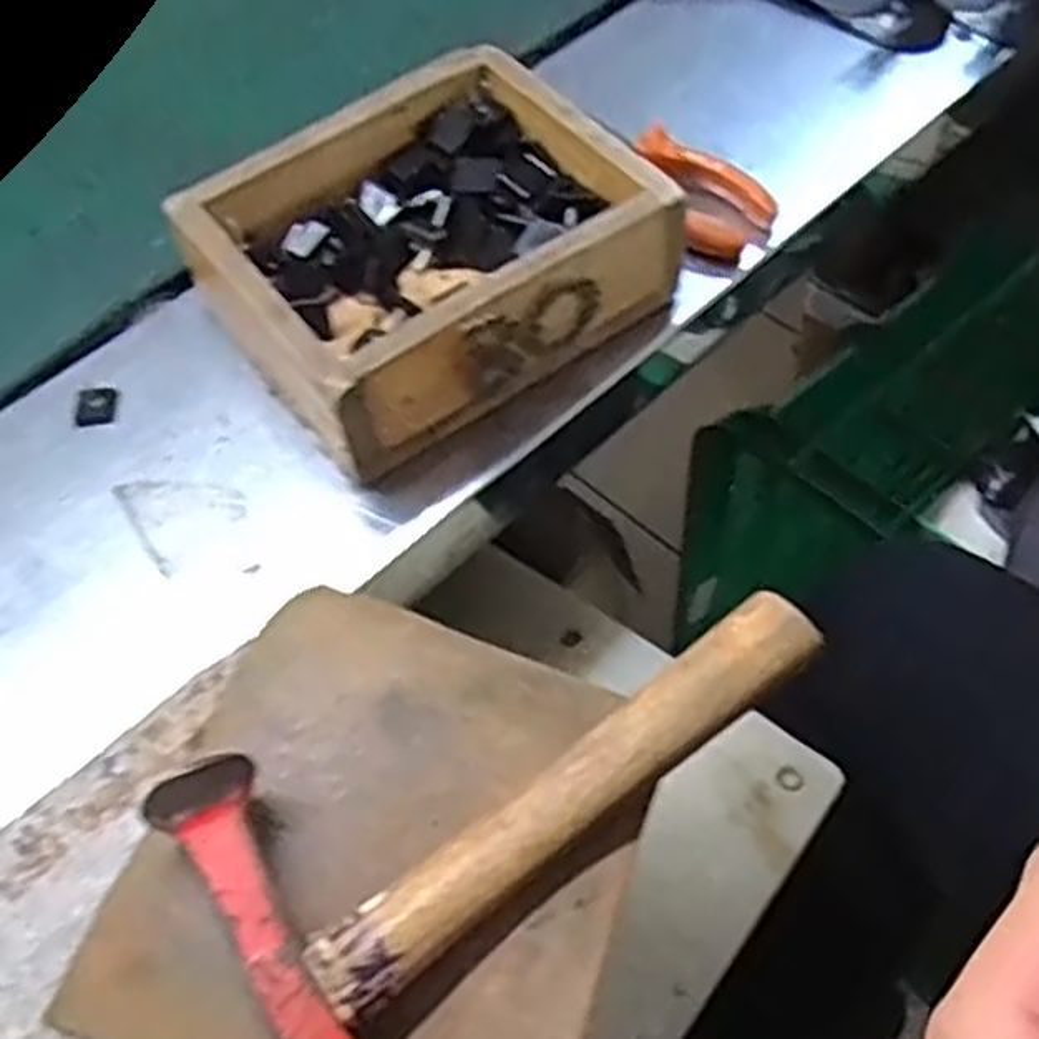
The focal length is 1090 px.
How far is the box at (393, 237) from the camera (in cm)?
50.5
